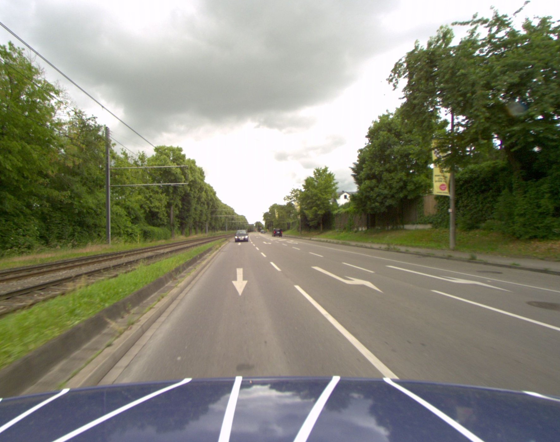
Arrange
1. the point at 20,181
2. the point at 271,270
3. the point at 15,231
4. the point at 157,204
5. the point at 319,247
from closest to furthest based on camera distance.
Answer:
1. the point at 271,270
2. the point at 20,181
3. the point at 15,231
4. the point at 319,247
5. the point at 157,204

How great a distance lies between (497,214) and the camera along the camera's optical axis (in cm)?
1824

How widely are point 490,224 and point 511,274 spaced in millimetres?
11523

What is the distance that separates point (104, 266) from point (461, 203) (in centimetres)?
2467

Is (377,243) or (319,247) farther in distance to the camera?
(377,243)

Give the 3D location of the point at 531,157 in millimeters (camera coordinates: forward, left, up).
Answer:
(16809, -12448, 3185)

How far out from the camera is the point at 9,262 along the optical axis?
42.4ft

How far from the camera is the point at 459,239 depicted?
20.9 metres

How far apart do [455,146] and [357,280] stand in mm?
13038

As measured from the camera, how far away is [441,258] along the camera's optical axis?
1629 cm

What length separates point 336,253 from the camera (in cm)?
1837

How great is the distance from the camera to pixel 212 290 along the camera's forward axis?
7.76 m

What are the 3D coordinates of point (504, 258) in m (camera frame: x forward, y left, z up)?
(15.13, -10.29, -1.82)

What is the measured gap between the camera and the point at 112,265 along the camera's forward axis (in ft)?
45.8

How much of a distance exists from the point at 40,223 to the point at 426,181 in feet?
104

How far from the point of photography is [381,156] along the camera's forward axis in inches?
1174

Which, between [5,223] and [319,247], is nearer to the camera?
[5,223]

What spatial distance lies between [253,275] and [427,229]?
2105 cm

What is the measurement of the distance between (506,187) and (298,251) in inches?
515

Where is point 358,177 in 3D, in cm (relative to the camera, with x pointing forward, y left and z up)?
(3489, -852, 484)

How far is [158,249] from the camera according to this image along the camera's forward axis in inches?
985

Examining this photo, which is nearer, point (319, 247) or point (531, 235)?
point (531, 235)

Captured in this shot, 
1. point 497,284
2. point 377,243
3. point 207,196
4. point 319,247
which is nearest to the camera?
point 497,284
